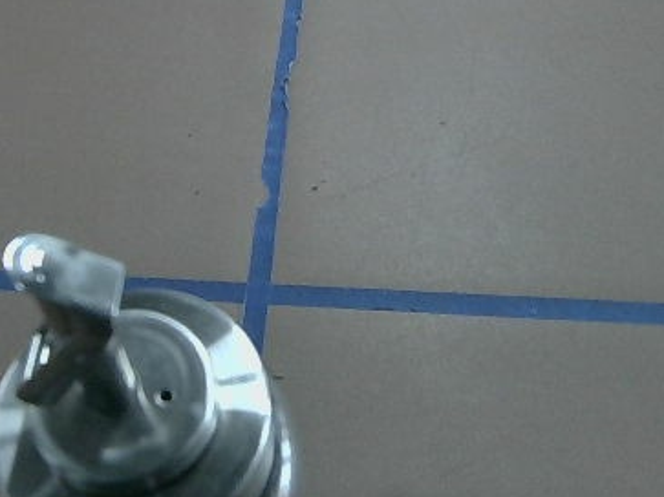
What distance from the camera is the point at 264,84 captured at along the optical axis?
0.429 metres

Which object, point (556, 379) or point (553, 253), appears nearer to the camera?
point (556, 379)

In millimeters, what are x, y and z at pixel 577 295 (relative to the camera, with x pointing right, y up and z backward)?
(101, -19, -362)

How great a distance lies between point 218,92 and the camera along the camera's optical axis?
1.397 ft

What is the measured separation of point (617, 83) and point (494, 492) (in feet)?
0.731

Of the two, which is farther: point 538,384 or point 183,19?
point 183,19

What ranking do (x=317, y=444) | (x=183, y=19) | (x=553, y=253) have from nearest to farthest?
(x=317, y=444), (x=553, y=253), (x=183, y=19)

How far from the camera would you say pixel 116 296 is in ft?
0.391

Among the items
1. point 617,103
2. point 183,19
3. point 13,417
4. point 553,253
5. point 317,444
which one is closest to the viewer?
point 13,417

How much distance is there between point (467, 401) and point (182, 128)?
18.8cm

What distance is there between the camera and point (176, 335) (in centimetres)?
15.3

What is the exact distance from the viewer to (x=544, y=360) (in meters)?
0.344

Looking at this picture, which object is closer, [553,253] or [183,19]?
[553,253]

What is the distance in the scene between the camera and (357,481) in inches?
12.42

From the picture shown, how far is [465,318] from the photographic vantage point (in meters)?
0.354

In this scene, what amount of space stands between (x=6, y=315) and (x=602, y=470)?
0.241 m

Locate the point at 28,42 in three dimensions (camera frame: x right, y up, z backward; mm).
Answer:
(-167, 113, -447)

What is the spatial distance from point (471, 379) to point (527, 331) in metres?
0.032

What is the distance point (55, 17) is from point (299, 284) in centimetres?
22.5

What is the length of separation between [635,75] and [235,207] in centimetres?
21.4

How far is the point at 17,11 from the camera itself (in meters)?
0.462

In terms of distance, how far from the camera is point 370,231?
1.241ft

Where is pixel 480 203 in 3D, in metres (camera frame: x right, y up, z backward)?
(0.066, 0.020, -0.387)
